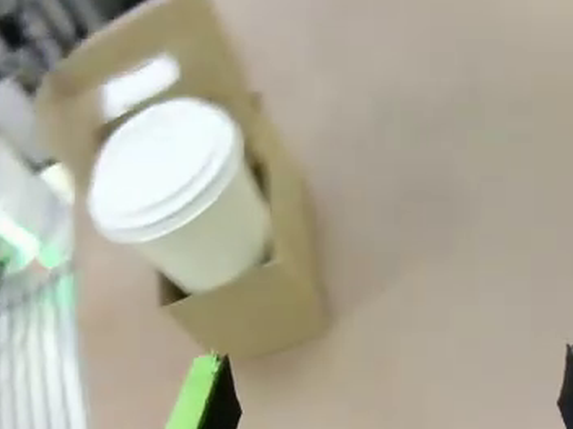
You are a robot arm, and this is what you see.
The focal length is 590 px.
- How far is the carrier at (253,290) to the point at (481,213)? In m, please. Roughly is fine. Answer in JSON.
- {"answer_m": 0.18}
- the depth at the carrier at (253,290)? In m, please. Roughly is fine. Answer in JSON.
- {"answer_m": 0.37}
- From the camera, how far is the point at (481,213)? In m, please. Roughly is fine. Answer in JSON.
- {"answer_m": 0.42}
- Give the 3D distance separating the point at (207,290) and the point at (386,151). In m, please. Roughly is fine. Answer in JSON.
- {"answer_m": 0.21}
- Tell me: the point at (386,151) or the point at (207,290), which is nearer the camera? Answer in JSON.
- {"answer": "point at (207,290)"}
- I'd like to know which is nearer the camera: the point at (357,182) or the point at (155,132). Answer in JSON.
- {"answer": "point at (155,132)"}
